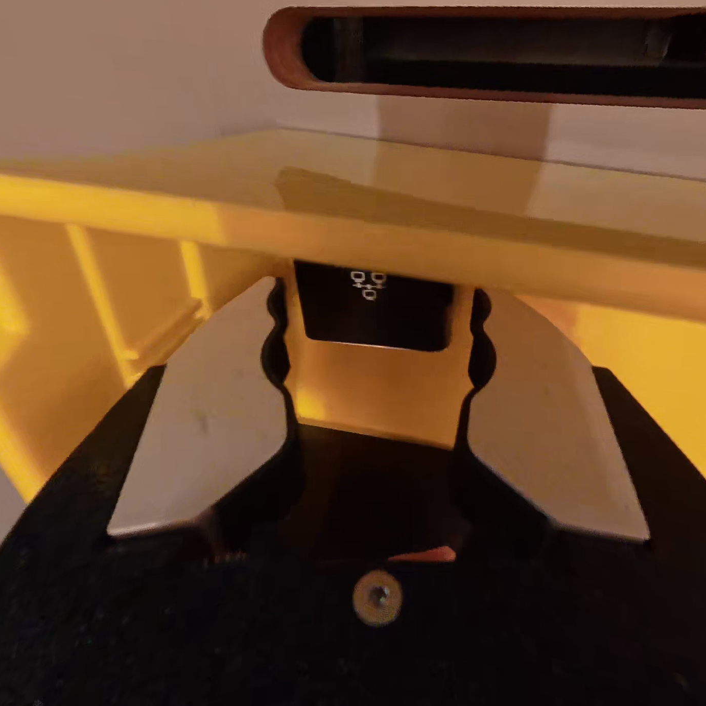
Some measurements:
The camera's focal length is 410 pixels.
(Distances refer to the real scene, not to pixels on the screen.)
**Measure how far the spot at 109,138 and the spot at 349,521 are from each other. A rough figure will do. Spell it out.**
Seven inches

**Now find how far the spot at 27,107 is from the spot at 251,18. A rough figure will do. Spell it out.**
Four inches

**between the spot at 27,107 and the spot at 288,61 which is further from camera**
The spot at 27,107

